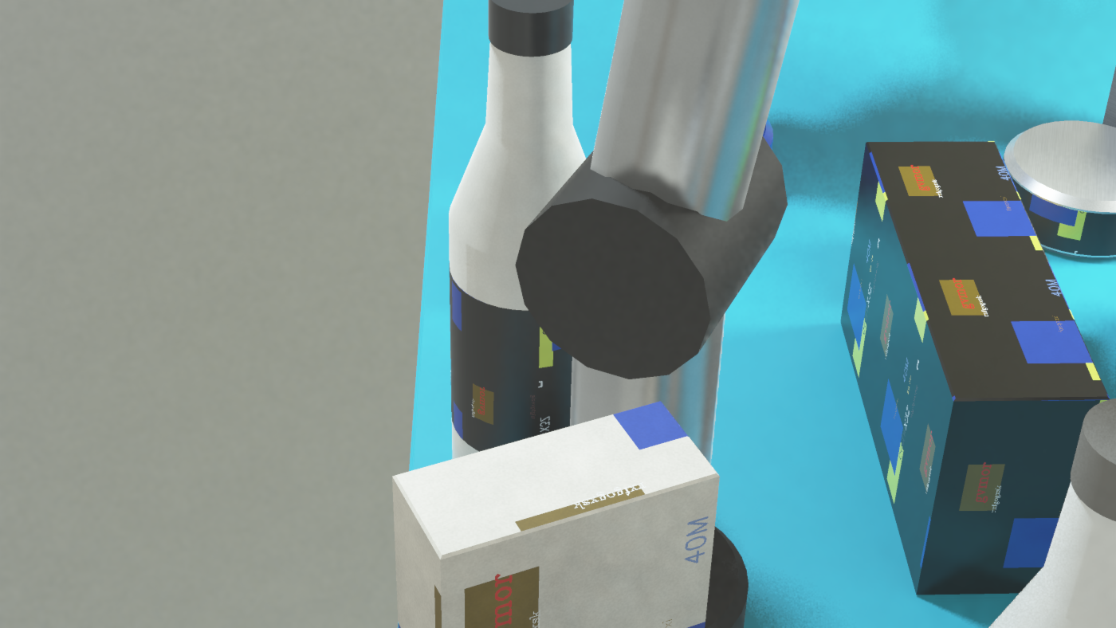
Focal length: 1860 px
So how far away from us is the box near <963, 364> in this picture? (Unit: feet) Format: JSON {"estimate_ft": 2.3}
Please estimate how far the box near <963, 364> lies from pixel <75, 302>. (Unit: feet) Format: JSON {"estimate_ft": 6.1}
From the camera's point of view, which is nearer: pixel <241, 99> or pixel <75, 302>? Format: JSON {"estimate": "pixel <75, 302>"}
What's the distance between pixel <381, 251> and pixel <147, 414>? (Unit: feet) Format: JSON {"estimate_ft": 1.4}
Where along the depth axis is pixel <939, 167>, counting from the camera? (Unit: feet) Format: JSON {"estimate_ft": 2.7}
What's the z-distance of pixel <147, 414> from the camera? (Unit: feet) Format: JSON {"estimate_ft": 7.3}
Estimate the distance between the camera and pixel <337, 52>. (Unit: feet) Format: JSON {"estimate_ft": 9.7}
Checking: how far is pixel <811, 178> from my camera right now? (Unit: feet) Format: JSON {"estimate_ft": 3.3}
